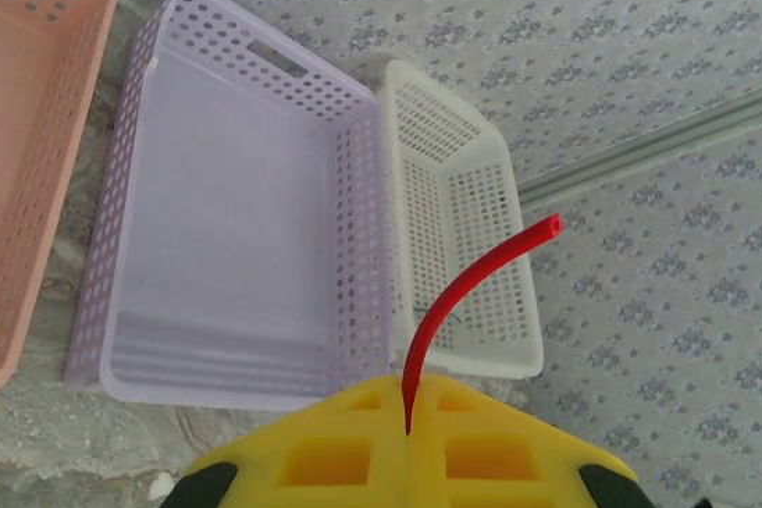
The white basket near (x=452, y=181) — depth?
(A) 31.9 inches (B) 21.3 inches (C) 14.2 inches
A
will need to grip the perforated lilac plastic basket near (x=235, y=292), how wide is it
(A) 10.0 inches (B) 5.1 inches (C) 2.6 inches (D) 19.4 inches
A
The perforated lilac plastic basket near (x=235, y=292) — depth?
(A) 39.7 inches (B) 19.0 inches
B
